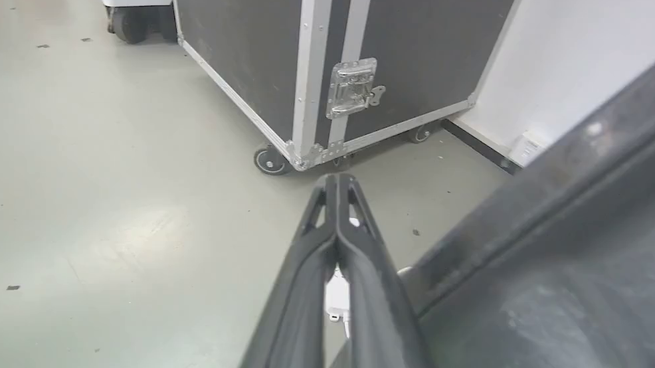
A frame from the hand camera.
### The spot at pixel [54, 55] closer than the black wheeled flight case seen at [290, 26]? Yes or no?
No

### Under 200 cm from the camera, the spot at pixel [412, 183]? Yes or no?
Yes

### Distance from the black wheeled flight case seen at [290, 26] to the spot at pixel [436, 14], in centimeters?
36.4 cm

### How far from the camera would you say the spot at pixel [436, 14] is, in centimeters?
73.1 cm

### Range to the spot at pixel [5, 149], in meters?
0.931 m

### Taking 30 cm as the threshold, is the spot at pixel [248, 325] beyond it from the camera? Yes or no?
Yes

